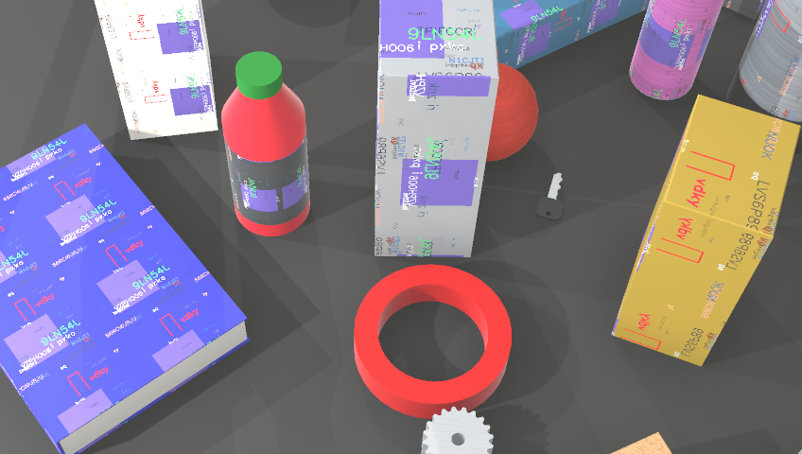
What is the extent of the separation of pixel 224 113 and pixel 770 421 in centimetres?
42.7

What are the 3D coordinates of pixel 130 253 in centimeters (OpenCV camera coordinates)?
(-19.0, 1.9, 79.7)

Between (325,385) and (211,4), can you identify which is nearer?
(325,385)

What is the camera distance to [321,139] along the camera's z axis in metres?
0.901

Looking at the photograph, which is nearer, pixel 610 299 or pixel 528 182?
pixel 610 299

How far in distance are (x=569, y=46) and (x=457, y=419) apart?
0.371 m

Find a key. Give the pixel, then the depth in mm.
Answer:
(550,201), 871 mm

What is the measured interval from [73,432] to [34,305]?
0.321ft

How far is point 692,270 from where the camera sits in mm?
716

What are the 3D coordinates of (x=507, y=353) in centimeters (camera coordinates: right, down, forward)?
(7.2, 8.6, 77.3)

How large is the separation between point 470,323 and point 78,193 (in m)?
0.299

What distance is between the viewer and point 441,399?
752 mm

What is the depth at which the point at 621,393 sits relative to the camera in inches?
30.94

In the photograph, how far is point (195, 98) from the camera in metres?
0.866

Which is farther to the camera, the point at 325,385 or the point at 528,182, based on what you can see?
the point at 528,182

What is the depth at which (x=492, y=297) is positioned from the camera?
2.616ft

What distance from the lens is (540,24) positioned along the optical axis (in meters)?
0.918

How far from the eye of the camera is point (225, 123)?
0.765 metres
